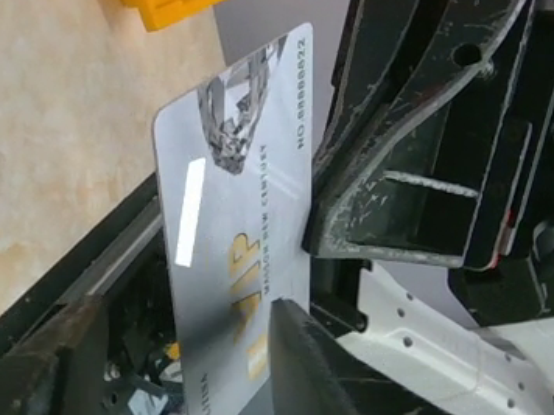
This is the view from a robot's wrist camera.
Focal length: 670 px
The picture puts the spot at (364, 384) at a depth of 96 mm.
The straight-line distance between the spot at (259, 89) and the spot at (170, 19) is 358 mm.
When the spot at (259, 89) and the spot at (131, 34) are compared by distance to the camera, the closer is the spot at (259, 89).
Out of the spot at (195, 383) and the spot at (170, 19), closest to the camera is the spot at (195, 383).
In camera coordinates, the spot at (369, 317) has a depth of 437 mm.
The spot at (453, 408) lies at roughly 477 mm from the camera.
